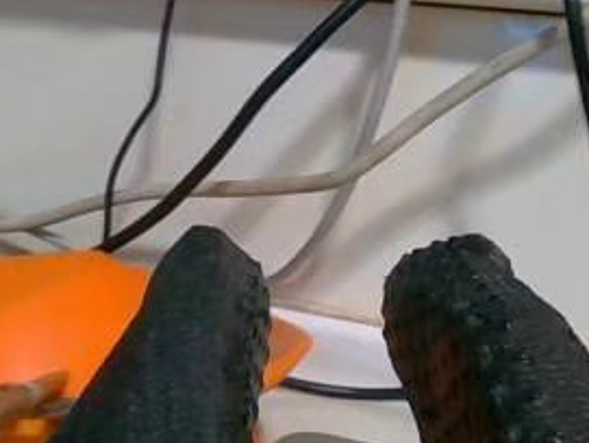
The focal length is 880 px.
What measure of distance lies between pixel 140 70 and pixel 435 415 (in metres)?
0.42

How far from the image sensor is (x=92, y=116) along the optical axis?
486 millimetres

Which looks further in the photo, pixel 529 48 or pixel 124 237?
pixel 124 237

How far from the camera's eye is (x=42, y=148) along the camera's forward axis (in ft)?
1.63

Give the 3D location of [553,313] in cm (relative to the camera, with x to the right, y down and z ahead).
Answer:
(2.5, 0.9, 8.3)

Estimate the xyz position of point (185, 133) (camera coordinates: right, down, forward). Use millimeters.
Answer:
(-59, -47, 465)

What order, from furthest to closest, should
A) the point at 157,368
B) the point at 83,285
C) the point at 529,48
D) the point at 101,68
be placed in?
the point at 101,68
the point at 83,285
the point at 529,48
the point at 157,368

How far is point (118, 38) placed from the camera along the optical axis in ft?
1.58

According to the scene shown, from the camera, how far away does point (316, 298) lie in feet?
1.52

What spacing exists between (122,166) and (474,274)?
0.41m

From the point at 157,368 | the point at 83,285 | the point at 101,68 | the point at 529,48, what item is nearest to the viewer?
the point at 157,368

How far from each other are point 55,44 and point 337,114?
0.17 metres

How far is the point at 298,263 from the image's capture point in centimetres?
45.7

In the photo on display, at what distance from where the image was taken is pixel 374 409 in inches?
16.88

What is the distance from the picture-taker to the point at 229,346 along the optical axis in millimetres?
81

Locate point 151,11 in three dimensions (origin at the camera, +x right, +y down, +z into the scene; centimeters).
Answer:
(-7.9, -11.5, 47.2)

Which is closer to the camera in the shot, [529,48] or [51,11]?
[529,48]

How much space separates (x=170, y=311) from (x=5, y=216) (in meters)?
0.45

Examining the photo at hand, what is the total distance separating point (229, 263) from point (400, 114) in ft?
1.12

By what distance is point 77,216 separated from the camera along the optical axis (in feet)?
1.52

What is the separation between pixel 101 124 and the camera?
19.03 inches

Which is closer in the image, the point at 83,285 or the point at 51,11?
the point at 83,285
